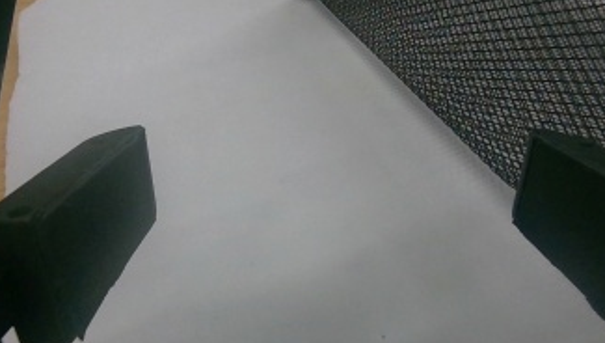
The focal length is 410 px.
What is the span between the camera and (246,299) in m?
0.15

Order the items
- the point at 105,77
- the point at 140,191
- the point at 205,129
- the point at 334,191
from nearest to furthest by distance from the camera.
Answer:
the point at 140,191, the point at 334,191, the point at 205,129, the point at 105,77

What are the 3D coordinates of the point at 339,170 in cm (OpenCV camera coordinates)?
(1.7, -0.1, 18.8)

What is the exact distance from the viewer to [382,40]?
0.843 feet

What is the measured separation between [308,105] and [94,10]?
7.41 inches

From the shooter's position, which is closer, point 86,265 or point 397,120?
point 86,265

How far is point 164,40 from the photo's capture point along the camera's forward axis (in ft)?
0.86

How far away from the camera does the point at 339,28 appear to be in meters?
0.28

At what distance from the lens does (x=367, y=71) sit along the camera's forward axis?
24.1cm

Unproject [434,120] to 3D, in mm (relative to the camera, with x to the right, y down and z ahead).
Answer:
(70, -27, 211)

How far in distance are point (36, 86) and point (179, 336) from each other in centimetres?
17.5

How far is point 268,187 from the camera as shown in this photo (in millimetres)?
181

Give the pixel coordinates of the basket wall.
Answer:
(566, 45)

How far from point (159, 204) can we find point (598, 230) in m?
0.15

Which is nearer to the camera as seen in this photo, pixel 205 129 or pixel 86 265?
pixel 86 265

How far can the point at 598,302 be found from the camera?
0.243ft

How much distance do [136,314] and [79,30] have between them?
213 mm

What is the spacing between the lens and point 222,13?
0.29 meters
